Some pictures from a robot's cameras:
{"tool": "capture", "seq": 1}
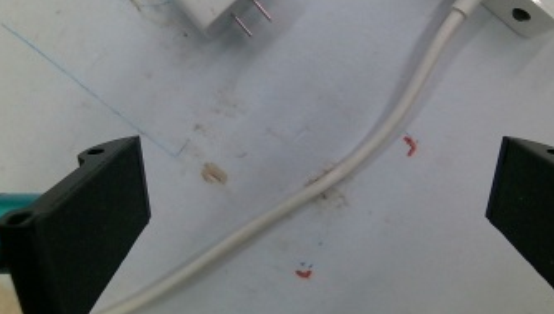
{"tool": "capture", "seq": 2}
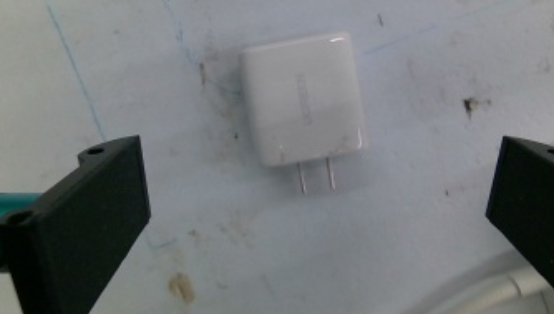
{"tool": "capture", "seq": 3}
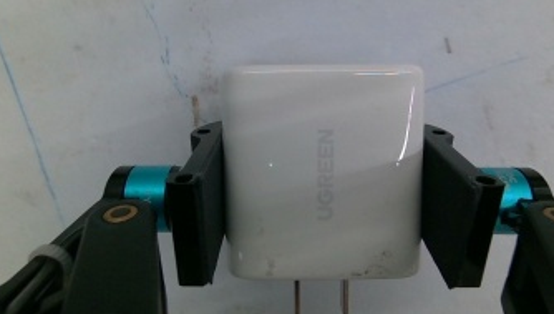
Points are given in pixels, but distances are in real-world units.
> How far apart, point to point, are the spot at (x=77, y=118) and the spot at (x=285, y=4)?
about 8.0 cm
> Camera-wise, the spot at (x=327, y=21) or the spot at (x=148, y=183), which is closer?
the spot at (x=148, y=183)
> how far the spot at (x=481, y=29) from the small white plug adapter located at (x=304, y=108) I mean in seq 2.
about 9.6 cm
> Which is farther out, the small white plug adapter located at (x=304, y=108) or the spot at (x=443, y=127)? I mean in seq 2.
the spot at (x=443, y=127)
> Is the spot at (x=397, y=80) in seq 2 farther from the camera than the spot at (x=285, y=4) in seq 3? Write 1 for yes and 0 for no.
1
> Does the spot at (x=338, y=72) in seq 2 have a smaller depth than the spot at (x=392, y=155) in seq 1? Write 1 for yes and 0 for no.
1
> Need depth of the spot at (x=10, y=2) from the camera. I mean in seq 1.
about 20.4 cm
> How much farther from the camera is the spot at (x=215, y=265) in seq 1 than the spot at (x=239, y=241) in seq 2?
4.2 cm
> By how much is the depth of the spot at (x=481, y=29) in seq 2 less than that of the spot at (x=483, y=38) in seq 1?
2.8 cm
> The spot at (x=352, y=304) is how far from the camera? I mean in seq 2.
about 18.0 cm
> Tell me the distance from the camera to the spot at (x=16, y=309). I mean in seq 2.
about 18.6 cm
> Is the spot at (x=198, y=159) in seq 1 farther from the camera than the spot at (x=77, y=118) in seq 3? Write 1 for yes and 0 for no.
1
